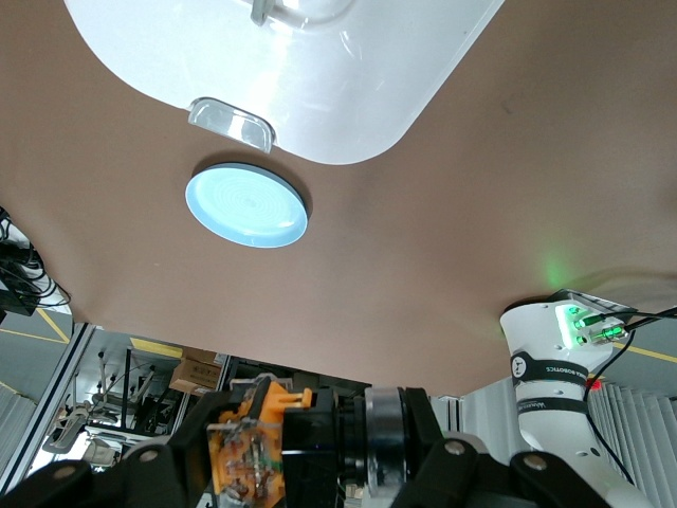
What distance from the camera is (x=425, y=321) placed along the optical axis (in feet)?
2.945

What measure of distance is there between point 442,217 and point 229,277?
1.510 ft

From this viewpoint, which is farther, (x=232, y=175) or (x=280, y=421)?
(x=232, y=175)

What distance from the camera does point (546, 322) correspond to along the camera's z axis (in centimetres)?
72.4

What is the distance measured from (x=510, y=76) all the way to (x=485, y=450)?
15.59 inches

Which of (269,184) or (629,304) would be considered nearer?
(269,184)

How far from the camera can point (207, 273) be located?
32.94 inches

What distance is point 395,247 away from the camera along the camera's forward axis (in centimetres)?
68.3

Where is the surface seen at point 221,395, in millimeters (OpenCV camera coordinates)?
(-44, 51, 150)

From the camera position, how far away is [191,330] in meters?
1.125

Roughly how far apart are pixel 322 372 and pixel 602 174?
3.232 feet

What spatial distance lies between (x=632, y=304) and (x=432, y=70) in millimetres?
703

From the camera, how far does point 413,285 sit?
778 millimetres

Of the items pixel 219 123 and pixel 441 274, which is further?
pixel 441 274

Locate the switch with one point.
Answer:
(593, 383)

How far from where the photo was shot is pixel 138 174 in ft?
1.993

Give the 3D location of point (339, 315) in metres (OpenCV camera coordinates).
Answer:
(-0.004, 0.136, 0.926)

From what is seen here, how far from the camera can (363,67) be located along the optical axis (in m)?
0.260
